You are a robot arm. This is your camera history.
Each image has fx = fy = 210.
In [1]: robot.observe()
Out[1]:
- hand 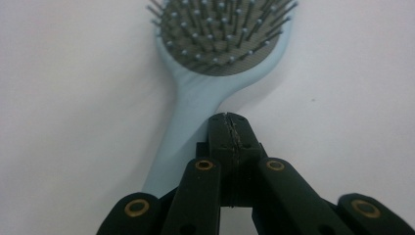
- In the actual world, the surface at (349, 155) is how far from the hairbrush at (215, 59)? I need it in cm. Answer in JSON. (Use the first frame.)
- {"estimate_cm": 8.9}
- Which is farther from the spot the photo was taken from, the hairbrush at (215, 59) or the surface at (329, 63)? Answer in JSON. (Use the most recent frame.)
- {"estimate": "surface at (329, 63)"}
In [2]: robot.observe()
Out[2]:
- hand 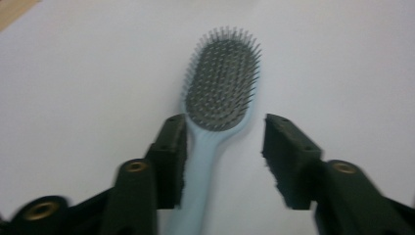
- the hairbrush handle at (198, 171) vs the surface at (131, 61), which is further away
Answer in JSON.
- {"estimate": "surface at (131, 61)"}
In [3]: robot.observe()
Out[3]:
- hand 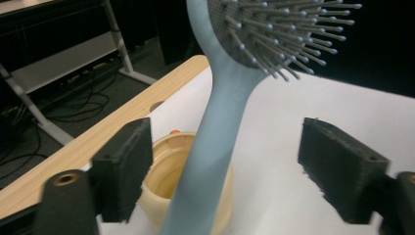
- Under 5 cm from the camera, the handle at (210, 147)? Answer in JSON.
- {"estimate": false}
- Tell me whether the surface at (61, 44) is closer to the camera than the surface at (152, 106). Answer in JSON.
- {"estimate": false}
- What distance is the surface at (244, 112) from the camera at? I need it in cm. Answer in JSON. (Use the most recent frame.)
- {"estimate_cm": 41.1}
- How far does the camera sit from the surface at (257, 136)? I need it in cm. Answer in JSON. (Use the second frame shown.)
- {"estimate_cm": 21.7}
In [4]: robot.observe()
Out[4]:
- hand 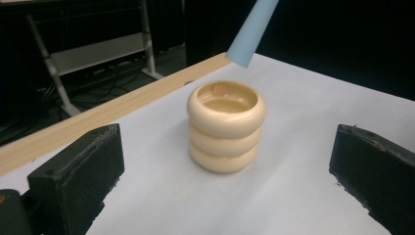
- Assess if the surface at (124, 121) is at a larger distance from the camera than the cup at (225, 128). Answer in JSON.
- {"estimate": true}
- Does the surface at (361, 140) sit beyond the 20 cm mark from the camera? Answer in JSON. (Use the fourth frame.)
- {"estimate": false}
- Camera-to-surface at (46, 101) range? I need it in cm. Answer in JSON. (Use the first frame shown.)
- {"estimate_cm": 12.5}
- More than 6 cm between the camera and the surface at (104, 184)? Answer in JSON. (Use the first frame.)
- {"estimate": true}
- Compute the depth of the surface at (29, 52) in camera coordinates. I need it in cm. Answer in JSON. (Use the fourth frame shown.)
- {"estimate_cm": 125.6}
